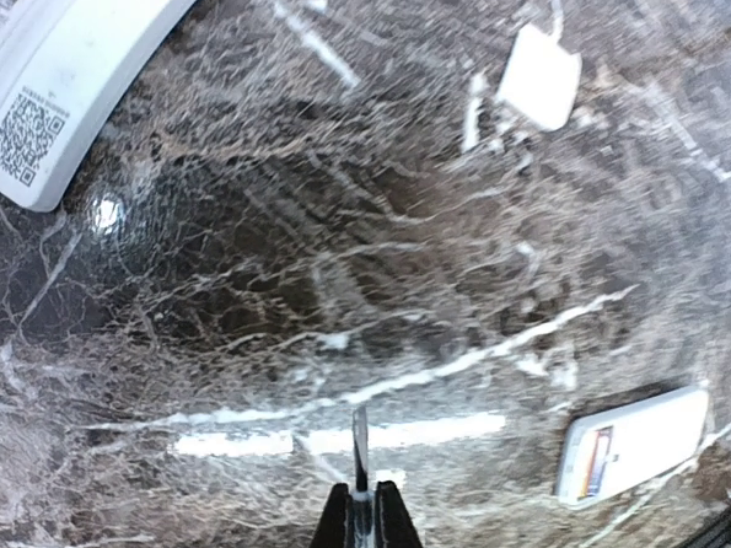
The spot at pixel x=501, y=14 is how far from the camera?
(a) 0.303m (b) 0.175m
b
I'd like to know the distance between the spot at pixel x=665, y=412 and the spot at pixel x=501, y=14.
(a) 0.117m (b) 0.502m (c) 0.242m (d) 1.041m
c
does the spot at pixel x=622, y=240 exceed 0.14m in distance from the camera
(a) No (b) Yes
b
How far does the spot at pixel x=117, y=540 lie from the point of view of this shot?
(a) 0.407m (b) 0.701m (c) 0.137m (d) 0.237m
c
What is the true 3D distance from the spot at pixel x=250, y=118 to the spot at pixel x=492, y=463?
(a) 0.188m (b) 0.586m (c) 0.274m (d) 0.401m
a
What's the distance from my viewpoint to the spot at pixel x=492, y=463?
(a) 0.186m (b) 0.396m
a
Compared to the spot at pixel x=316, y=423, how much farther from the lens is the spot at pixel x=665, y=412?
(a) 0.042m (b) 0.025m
a
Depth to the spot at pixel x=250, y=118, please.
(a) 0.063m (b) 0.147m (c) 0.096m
b
